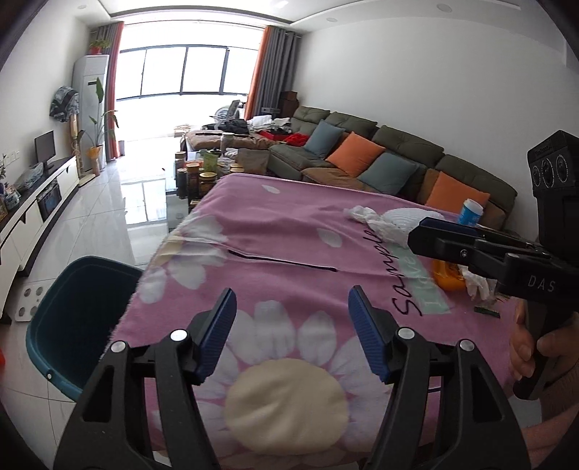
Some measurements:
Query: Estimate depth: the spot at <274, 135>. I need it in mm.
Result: It's about 2560 mm away.
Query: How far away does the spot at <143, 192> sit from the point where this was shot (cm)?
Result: Somewhere near 181.8 cm.
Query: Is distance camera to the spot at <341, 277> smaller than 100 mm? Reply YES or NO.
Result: NO
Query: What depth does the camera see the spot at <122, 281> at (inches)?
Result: It's 9.4 in away.
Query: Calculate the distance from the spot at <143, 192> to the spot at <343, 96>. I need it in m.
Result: It comes to 2.505 m.
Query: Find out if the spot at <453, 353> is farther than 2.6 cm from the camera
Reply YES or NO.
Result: YES
